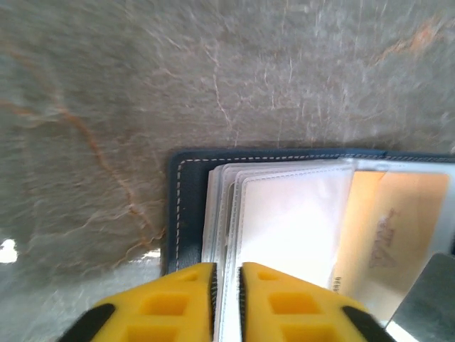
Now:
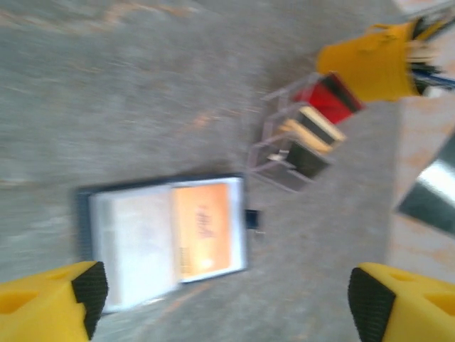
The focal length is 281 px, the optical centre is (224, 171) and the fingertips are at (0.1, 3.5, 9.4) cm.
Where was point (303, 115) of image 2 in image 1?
out of view
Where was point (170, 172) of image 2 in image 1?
[346, 135]
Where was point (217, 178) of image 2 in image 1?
[433, 162]
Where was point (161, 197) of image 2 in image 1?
[331, 186]
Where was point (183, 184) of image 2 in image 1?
[373, 165]
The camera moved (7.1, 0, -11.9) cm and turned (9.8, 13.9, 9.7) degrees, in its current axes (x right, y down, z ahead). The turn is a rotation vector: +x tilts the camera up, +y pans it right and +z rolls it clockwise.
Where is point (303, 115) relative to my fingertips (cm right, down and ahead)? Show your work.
Same point in image 1: out of view, so can't triangulate
Estimated depth ~ 29.6 cm
Right of the camera = (x - centre x) * depth / focal length = (303 - 224) * 29.6 / 281 = 8.3 cm
Down from the camera = (y - centre y) * depth / focal length = (115 - 171) * 29.6 / 281 = -5.9 cm
Offset = (right, down, depth) - fingertips = (8.3, -5.9, 29.6) - (0.1, 3.5, 9.4) = (8.2, -9.4, 20.2) cm
Would the fingertips close on that exact spot? no
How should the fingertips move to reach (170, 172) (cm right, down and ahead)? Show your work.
Same point in image 1: (346, 135)
Lens distortion: small
Corrected for the turn = (346, 135) rotated by (-9.8, -13.9, -9.7) degrees = (267, 171)
Shift in x = 267 - 170 = 97 px
Pixels from centre = 267 - 224 = 43 px
Depth = (focal length * move right - pixels from centre * move ahead) / shift = (281 * 7.1 - 43 * (-11.9)) / 97 = (1995.1 - (-511.7)) / 97 = 2506.8 / 97 = 25.8 cm
Right of the camera = (x - centre x) * depth / focal length = (170 - 224) * 25.8 / 281 = -5.0 cm
Down from the camera = (y - centre y) * depth / focal length = (172 - 171) * 25.8 / 281 = 0.1 cm
Offset = (right, down, depth) - fingertips = (-5.0, 0.1, 25.8) - (0.1, 3.5, 9.4) = (-5.1, -3.4, 16.4) cm
Would the fingertips close on that exact spot? no
